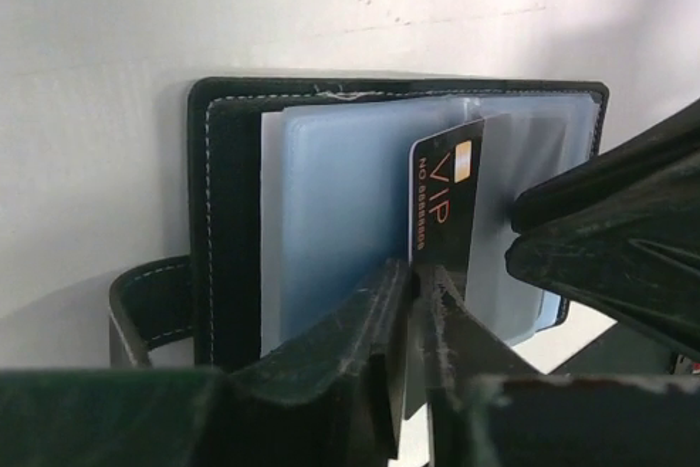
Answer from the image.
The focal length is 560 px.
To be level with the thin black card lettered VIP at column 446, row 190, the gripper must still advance 2 centimetres.
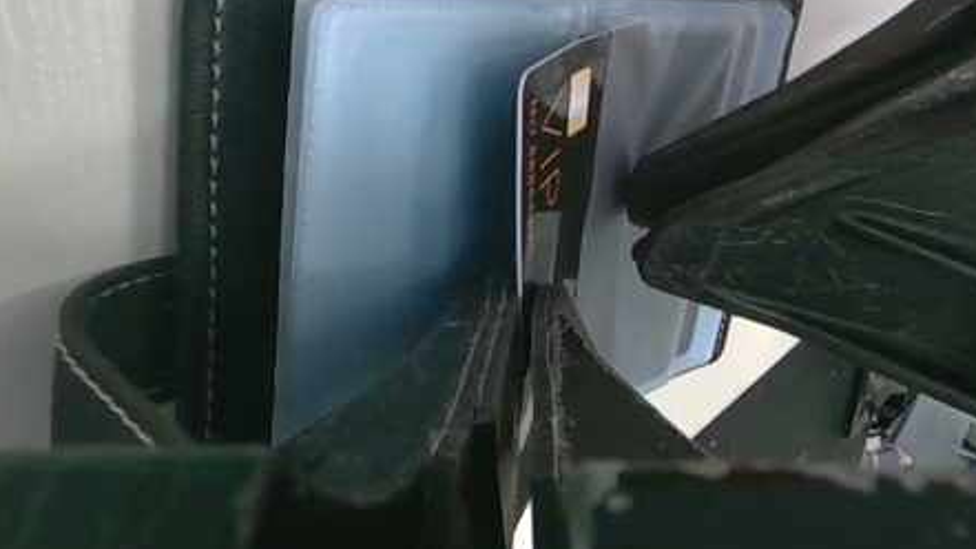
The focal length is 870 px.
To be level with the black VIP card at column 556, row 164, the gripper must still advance 2 centimetres.
